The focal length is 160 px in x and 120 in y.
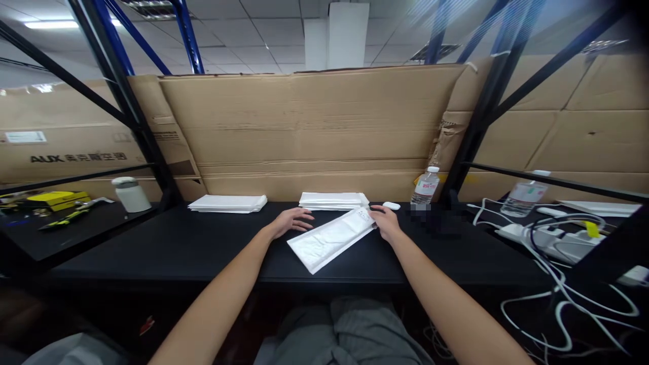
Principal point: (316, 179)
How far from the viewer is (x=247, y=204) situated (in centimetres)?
57.5

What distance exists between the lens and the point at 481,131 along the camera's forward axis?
0.515 meters

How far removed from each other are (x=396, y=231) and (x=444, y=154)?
440 millimetres

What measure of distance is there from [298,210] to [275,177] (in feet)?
0.849

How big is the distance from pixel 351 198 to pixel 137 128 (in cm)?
80.0

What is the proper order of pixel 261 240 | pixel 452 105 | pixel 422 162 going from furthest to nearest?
pixel 422 162, pixel 452 105, pixel 261 240

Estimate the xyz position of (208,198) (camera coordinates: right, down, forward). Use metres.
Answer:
(-0.428, 0.100, 0.619)

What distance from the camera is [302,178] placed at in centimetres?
64.4

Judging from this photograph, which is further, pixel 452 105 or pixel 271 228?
pixel 452 105

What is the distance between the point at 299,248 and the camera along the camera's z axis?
1.207ft

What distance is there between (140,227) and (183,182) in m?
0.264

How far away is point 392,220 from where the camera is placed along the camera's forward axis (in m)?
0.415

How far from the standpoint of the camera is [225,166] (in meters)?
0.630

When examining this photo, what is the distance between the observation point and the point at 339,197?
1.890 ft

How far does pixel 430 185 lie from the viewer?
22.00 inches

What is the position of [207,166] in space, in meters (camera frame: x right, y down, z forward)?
(-0.436, -0.066, 0.627)

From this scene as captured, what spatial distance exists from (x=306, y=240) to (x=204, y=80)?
68.4 centimetres

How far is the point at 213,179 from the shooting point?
65.4 cm

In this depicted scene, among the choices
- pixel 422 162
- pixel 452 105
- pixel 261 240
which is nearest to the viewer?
pixel 261 240

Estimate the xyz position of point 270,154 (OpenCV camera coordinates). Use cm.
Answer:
(-18.0, -12.4, 61.1)

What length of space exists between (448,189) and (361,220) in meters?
0.439

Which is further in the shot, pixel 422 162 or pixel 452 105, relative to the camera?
pixel 422 162
